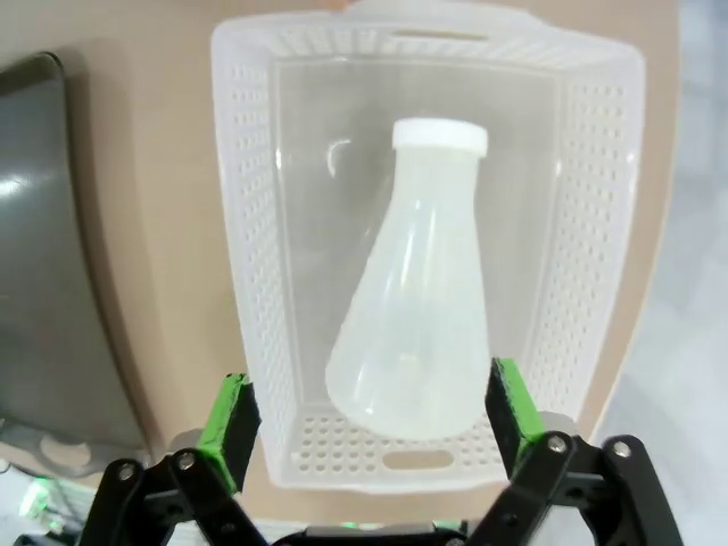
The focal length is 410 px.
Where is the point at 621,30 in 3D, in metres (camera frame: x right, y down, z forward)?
(0.181, -0.179, 0.210)

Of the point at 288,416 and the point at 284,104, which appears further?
the point at 288,416

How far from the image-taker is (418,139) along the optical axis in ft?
0.655

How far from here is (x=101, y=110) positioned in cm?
22.7

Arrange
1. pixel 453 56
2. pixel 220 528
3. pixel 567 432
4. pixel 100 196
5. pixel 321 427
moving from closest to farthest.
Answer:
pixel 220 528, pixel 567 432, pixel 453 56, pixel 100 196, pixel 321 427

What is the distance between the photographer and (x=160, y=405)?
332 mm

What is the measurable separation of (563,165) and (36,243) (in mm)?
405

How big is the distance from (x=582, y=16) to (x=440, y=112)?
128 millimetres

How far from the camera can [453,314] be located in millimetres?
212

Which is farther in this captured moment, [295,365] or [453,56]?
[295,365]

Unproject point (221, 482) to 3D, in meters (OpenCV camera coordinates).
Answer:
(-0.037, 0.051, 0.092)

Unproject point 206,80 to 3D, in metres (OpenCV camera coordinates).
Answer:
(-0.100, -0.128, 0.225)

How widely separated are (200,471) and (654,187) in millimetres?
334

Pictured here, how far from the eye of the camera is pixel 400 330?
0.214 meters

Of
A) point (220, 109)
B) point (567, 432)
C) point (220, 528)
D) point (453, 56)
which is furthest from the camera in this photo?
point (453, 56)

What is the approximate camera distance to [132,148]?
0.786 ft

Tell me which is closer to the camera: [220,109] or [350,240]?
[220,109]

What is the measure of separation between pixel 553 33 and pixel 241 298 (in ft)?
0.666

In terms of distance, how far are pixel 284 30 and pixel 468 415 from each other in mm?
218

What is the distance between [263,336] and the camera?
0.235m

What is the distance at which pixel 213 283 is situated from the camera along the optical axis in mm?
285

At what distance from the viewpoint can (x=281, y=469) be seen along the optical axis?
26.9 centimetres

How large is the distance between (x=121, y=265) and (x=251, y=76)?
0.581 feet
